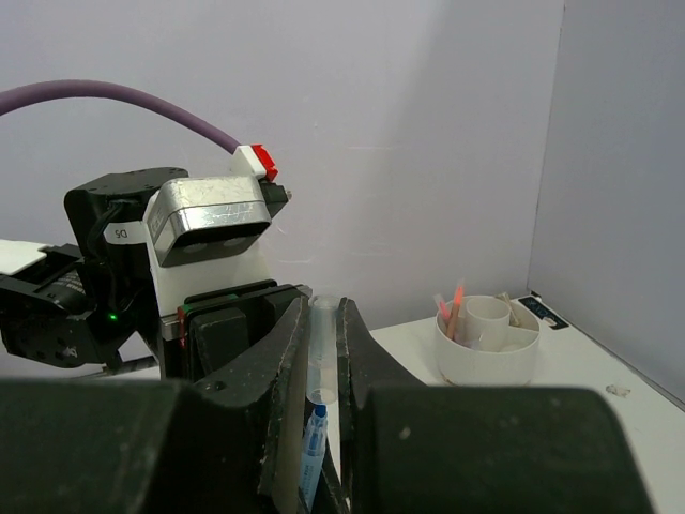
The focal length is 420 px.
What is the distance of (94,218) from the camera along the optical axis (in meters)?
0.237

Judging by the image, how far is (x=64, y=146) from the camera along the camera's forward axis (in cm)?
56.4

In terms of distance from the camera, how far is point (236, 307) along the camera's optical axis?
19.7cm

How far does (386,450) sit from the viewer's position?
0.033 meters

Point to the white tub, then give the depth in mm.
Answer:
[487,345], 594 mm

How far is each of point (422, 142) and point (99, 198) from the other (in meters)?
0.565

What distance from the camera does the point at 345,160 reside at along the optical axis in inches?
26.71

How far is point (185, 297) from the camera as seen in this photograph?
0.646ft

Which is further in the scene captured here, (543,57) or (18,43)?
(543,57)

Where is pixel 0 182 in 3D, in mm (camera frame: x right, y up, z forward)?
(-464, 109, 562)

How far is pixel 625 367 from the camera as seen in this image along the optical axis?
64.3 centimetres

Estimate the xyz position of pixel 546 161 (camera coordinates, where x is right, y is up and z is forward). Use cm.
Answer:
(37.4, 18.8, 76.6)

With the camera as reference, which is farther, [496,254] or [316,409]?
[496,254]

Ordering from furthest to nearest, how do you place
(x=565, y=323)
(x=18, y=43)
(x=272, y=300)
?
(x=565, y=323) > (x=18, y=43) > (x=272, y=300)

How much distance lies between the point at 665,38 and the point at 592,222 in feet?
0.896

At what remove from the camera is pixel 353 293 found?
787 mm

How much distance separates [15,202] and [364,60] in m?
0.536

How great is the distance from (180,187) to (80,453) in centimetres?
14.4
